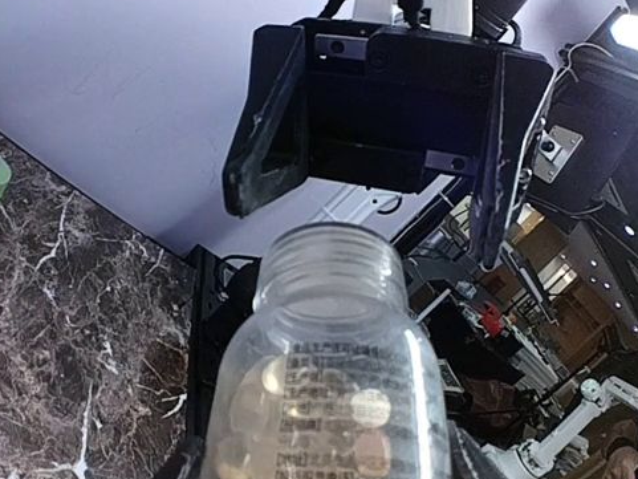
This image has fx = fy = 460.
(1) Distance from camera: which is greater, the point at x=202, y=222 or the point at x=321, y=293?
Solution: point at x=202, y=222
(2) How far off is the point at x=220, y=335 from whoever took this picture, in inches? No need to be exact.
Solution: 24
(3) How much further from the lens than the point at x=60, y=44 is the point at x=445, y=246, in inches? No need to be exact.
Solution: 13
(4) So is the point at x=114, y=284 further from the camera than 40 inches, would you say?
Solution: Nope.
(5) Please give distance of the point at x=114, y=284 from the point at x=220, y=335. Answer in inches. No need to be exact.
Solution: 6
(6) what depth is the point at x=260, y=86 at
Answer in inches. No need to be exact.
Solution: 6
